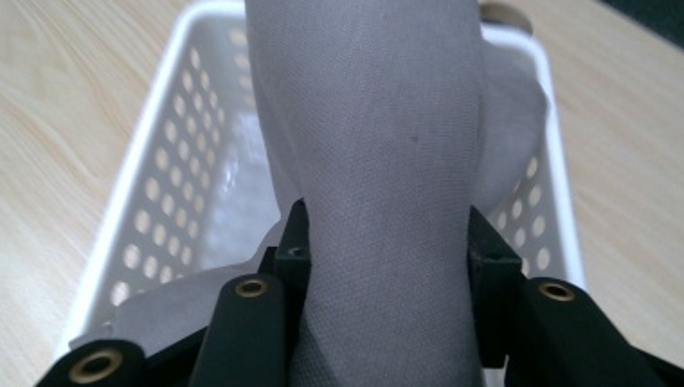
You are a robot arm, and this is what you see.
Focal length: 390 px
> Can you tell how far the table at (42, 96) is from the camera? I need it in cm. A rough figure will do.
approximately 24cm
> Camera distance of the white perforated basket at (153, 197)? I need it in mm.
approximately 160mm
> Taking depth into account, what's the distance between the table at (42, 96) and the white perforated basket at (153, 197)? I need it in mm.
approximately 154mm
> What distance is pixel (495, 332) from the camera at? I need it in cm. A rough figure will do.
approximately 7cm
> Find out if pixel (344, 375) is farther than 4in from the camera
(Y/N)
N
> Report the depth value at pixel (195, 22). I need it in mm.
approximately 179mm
